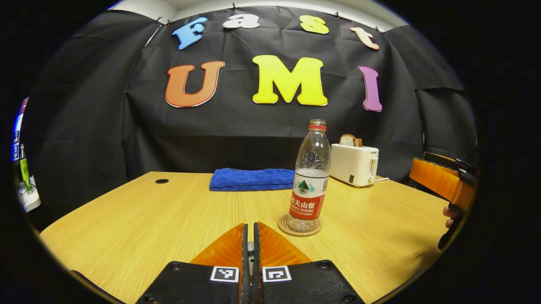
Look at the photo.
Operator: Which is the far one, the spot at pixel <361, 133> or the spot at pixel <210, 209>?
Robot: the spot at pixel <361, 133>
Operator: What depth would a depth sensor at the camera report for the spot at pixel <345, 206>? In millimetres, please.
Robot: 351 mm
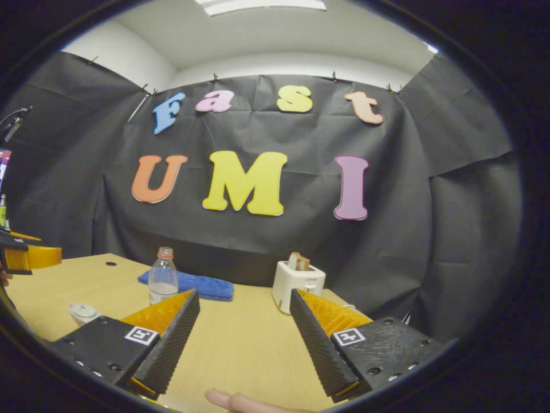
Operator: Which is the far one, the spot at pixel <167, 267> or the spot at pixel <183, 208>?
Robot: the spot at pixel <183, 208>
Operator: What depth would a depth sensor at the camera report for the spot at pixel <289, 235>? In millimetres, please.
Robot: 673 mm
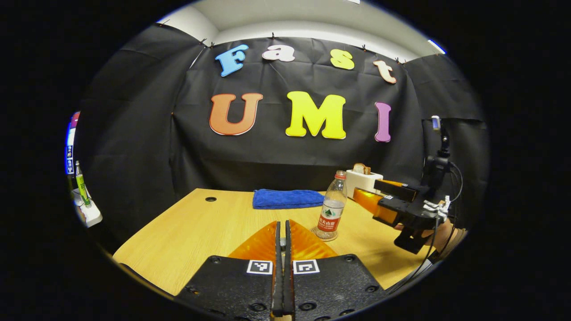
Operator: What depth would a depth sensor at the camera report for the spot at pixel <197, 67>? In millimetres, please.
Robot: 670 mm
